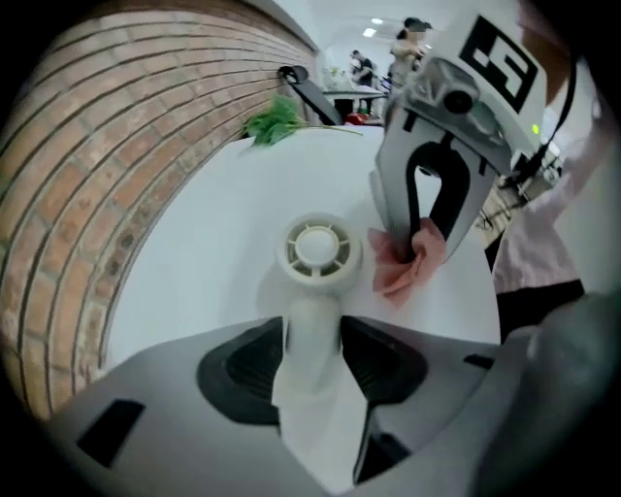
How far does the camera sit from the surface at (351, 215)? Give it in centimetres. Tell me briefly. The surface at (351, 215) has a depth from the camera of 17.7 cm.
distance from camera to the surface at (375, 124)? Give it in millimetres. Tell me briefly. The estimated depth of the surface at (375, 124) from the camera is 680 mm.
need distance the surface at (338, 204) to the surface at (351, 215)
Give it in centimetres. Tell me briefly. The estimated distance from the surface at (351, 215) to the surface at (338, 204) is 2.5 cm.
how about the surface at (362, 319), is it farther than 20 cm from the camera no
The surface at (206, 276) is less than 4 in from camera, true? no
